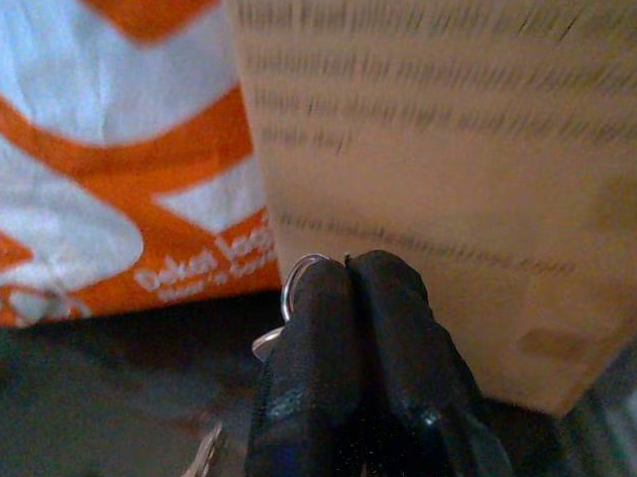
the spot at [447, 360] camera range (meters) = 0.063
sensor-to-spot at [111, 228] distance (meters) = 0.238
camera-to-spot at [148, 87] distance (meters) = 0.185
